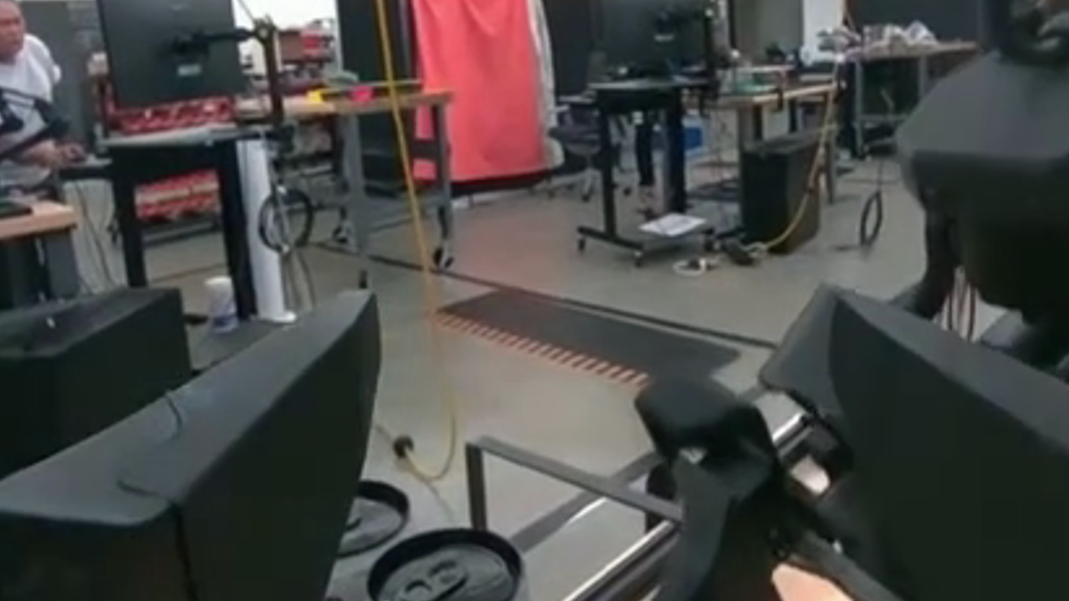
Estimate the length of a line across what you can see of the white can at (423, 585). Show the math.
True span ≈ 5.3 cm
Opposite edges: (368, 585), (524, 585)
Span in pixels = 524 − 368 = 156 px
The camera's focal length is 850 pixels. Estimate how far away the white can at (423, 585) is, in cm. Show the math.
Depth = focal length × true span / span in pixels = 850 × 5.3 / 156 = 28.9 cm
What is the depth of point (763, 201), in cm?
449.6
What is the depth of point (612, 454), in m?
2.506
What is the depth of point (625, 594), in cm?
56.2
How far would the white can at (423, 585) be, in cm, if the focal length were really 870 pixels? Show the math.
Depth = focal length × true span / span in pixels = 870 × 5.3 / 156 = 29.6 cm
